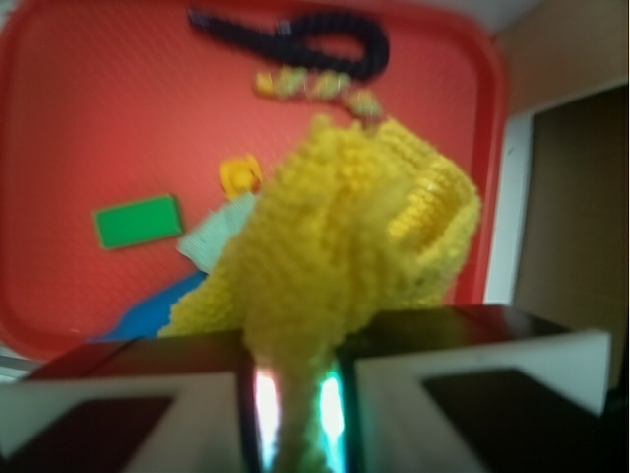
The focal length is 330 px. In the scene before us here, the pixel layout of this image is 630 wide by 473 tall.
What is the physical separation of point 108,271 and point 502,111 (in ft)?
1.102

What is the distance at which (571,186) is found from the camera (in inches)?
9.02

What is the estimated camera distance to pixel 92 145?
9.37 inches

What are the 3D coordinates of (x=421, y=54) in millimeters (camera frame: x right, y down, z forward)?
(98, -149, 250)

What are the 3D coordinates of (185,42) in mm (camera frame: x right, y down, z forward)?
(-85, -149, 235)

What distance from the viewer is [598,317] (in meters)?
0.202

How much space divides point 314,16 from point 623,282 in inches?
10.98

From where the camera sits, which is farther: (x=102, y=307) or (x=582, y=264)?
(x=102, y=307)

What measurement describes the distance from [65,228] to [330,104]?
226 mm

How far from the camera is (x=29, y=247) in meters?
0.242

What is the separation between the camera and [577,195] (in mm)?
224

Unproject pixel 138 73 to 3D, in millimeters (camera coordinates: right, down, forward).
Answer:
(-121, -126, 235)

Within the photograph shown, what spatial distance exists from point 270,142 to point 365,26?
112 mm

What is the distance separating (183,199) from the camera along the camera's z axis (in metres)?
0.247

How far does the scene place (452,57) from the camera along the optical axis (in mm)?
253

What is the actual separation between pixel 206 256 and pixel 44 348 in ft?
0.526

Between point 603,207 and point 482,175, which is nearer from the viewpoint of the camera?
point 603,207

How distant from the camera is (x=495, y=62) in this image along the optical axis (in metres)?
0.244

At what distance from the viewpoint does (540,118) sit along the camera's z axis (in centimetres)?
25.9

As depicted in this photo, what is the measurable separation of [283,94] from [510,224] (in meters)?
0.219
